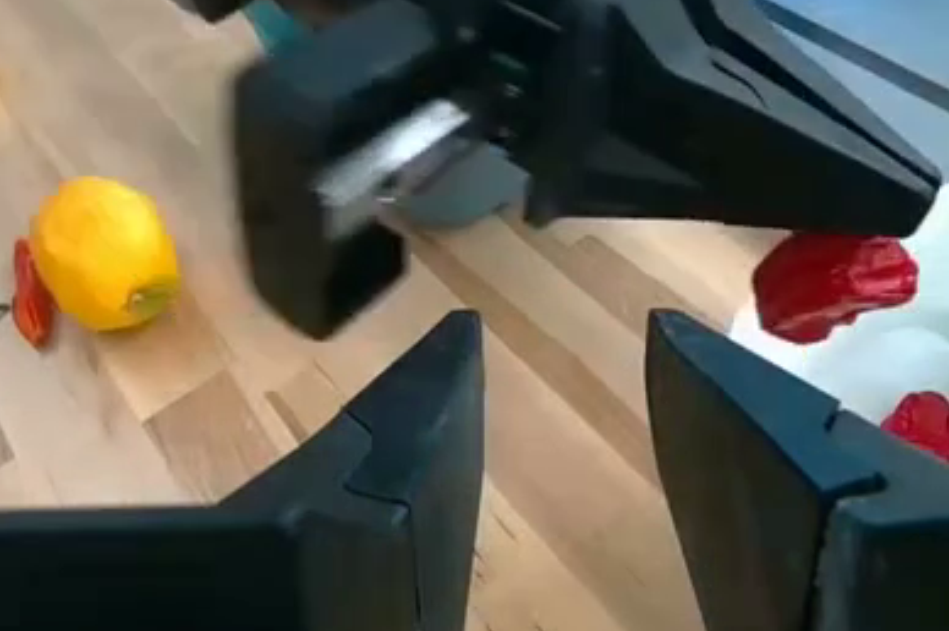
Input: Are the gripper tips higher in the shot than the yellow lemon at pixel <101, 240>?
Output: no
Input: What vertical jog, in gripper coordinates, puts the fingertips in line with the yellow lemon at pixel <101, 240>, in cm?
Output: 6.7 centimetres down
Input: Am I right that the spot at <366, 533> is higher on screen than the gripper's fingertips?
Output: no
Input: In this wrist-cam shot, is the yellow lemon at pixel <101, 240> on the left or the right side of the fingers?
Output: left
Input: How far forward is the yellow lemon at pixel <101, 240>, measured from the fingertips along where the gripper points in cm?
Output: approx. 19.5 centimetres
